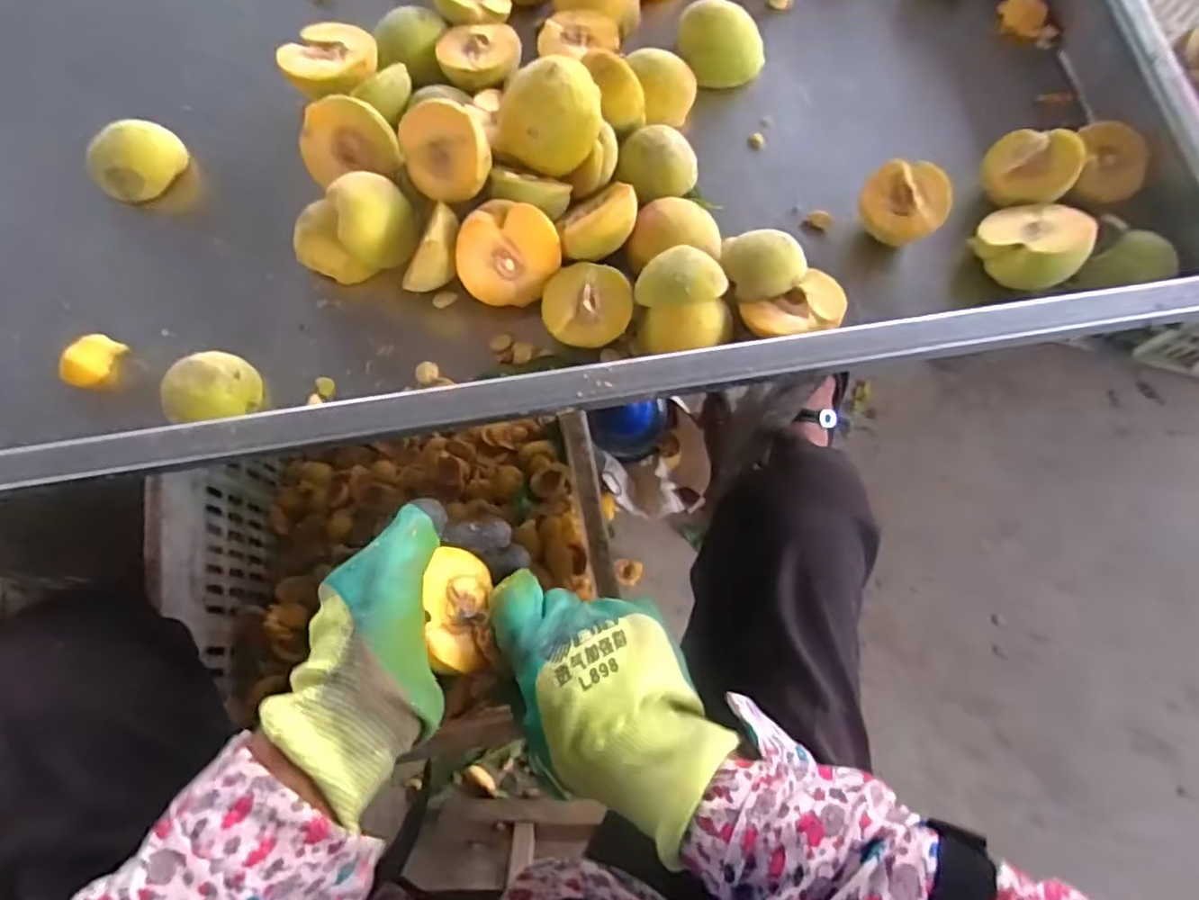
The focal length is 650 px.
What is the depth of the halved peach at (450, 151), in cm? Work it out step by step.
Opposite edges: (445, 98), (445, 203)
Real size ≈ 6.7 cm
Size in the image = 203 - 98 = 105 px
Distance from the camera = focal length · real size / size in the image = 650 · 6.7 / 105 = 41.5 cm
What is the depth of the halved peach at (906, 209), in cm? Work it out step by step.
Opposite edges: (858, 203), (953, 203)
Real size ≈ 6.4 cm
Size in the image = 953 - 858 = 95 px
Distance from the camera = focal length · real size / size in the image = 650 · 6.4 / 95 = 43.8 cm
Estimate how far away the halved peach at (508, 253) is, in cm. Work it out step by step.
Opposite edges: (508, 200), (508, 307)
Real size ≈ 6.9 cm
Size in the image = 307 - 200 = 107 px
Distance from the camera = focal length · real size / size in the image = 650 · 6.9 / 107 = 41.9 cm
